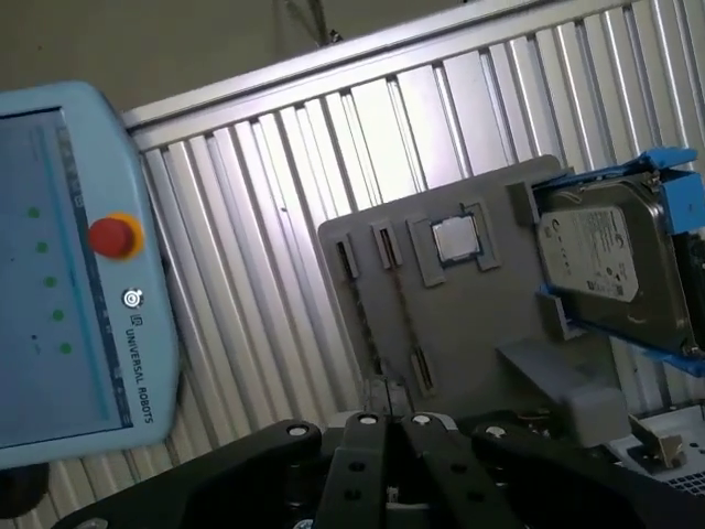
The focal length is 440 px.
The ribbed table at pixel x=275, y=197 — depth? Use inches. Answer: 14.4 in
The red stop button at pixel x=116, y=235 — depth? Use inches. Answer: 12.6 in
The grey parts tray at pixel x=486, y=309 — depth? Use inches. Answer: 14.4 in
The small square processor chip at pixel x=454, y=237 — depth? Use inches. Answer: 13.7 in
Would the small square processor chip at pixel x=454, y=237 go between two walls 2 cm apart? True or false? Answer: False
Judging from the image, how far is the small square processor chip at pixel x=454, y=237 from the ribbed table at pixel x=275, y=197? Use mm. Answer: 151 mm
